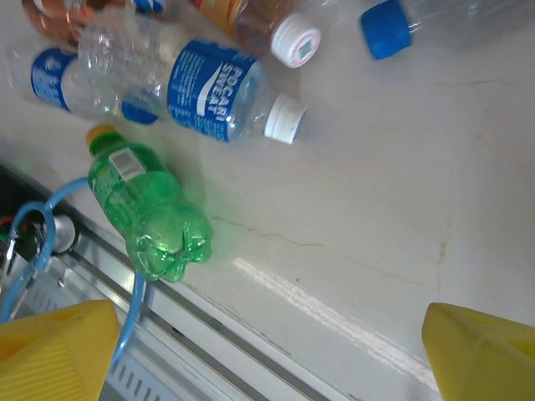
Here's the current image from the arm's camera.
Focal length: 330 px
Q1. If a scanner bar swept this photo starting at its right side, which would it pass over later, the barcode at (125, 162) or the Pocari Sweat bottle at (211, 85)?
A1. the barcode

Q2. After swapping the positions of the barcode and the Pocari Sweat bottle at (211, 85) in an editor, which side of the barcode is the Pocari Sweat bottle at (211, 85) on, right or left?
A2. left

